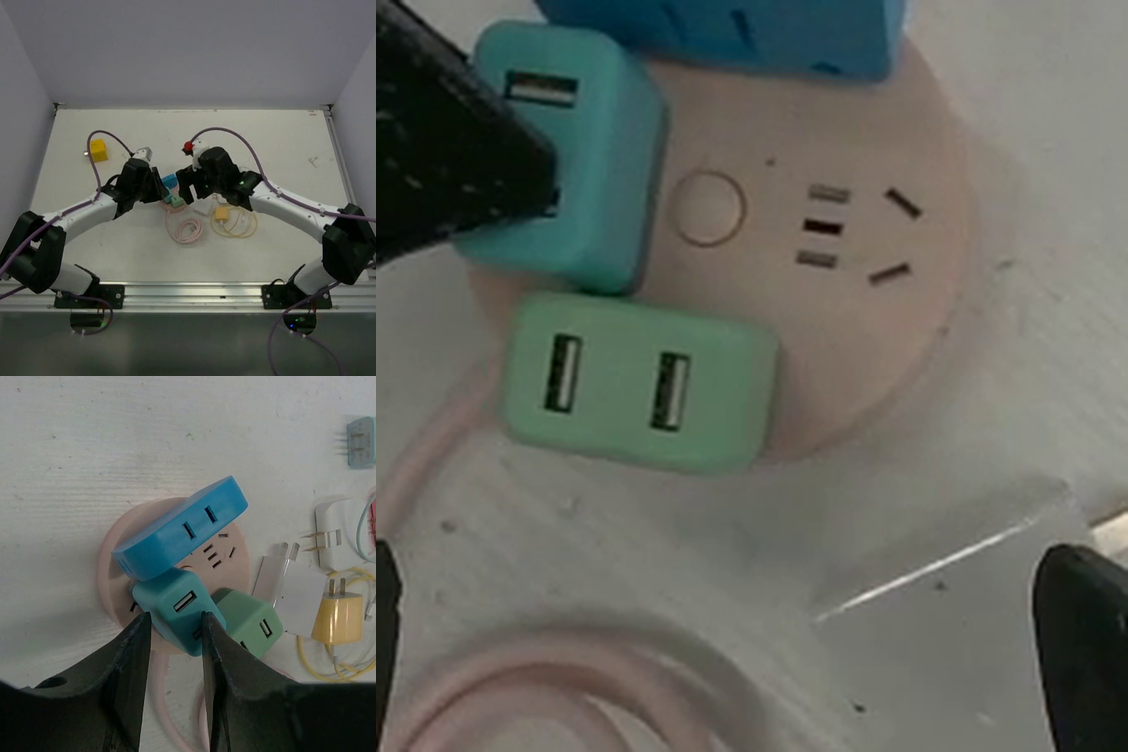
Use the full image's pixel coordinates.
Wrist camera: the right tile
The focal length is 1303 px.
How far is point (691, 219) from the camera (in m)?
0.250
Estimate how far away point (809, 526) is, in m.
0.276
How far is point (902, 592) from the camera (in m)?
0.246
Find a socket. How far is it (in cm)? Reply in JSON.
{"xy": [885, 271], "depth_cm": 24.6}
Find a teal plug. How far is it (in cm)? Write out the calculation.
Pixel: (585, 156)
Opposite edges: (545, 278), (577, 32)
Apparent size = √((577 - 545)² + (278 - 32)²) = 248 px
Real size ≈ 4.0 cm
Depth = focal length · real size / apparent size = 1303 · 4.0 / 248 = 21.0 cm
